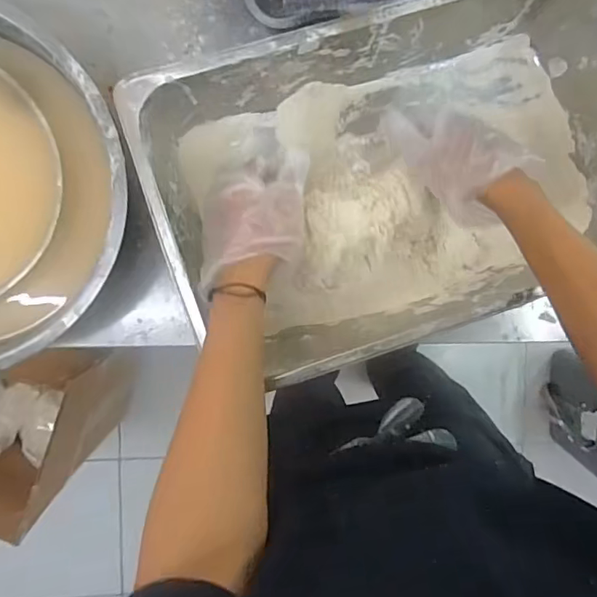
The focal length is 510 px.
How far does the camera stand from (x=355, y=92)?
2.030ft

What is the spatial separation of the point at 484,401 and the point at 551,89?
1141mm

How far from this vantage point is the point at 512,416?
155.4cm

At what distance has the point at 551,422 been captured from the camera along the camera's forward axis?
151.8 centimetres

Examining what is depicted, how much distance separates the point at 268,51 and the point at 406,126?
0.15 m

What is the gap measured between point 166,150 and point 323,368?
29.1 cm

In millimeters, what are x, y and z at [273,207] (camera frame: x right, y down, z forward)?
(-22, -86, 483)

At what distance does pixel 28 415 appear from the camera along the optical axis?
4.017 feet

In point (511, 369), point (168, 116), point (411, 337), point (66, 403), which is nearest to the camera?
point (411, 337)

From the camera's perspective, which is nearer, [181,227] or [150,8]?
[181,227]

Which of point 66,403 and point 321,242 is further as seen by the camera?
point 66,403

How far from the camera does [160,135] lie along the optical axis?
1.810 ft

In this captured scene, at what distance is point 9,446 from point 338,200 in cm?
100.6

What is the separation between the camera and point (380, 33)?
1.662 ft

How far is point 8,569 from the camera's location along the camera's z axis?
5.401 ft

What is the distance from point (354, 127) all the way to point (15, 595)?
173.9 centimetres

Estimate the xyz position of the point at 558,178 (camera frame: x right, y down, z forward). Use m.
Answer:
(0.344, -0.159, 0.634)

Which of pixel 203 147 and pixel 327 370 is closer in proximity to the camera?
pixel 327 370

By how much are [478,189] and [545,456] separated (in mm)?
1374

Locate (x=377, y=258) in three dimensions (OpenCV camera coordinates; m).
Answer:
(0.092, -0.047, 0.580)

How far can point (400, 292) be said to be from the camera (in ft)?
1.98

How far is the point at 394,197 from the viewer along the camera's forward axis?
54.1 centimetres

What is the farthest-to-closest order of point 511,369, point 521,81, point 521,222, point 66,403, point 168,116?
point 511,369, point 66,403, point 521,81, point 168,116, point 521,222
